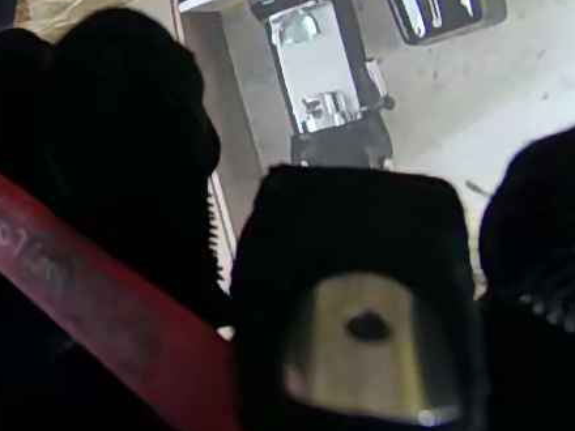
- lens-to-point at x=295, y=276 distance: 6.3 centimetres.
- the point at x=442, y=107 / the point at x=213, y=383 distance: 60.3 centimetres.
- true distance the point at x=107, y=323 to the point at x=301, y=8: 67.3 centimetres.
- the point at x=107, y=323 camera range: 7.9 centimetres.
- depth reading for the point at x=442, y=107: 65.1 centimetres.
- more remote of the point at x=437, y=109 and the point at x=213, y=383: The point at x=437, y=109.
